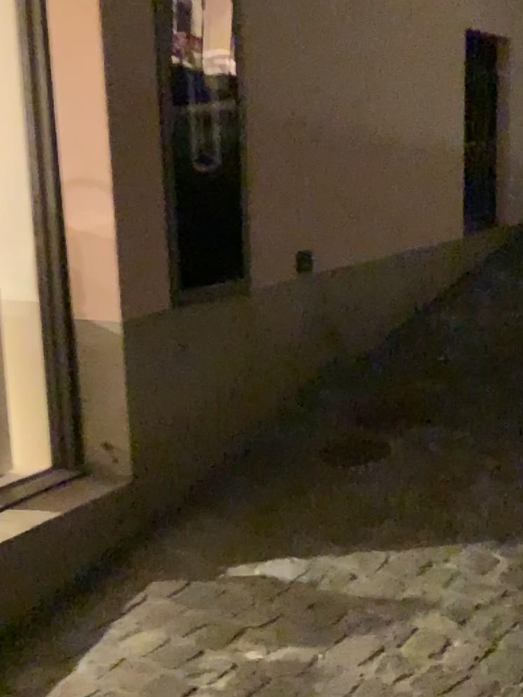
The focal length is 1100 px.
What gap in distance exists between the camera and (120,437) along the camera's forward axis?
2.92m

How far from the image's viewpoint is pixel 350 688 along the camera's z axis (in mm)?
2132

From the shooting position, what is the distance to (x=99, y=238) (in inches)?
111

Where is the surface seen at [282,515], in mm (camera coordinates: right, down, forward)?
(55, 441, 2903)

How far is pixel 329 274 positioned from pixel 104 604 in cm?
180

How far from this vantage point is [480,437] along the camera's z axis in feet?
10.6

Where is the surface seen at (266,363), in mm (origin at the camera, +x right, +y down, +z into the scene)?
(18, 51, 3621)

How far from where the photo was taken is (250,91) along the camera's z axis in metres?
3.42

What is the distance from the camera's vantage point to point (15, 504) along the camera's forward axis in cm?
271

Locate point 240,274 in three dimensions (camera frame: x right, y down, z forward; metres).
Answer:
(-0.06, -0.23, 3.43)

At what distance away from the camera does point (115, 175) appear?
9.22 feet

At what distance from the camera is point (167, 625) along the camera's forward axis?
2429mm

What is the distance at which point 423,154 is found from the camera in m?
4.77

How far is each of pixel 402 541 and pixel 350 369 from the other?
1355mm
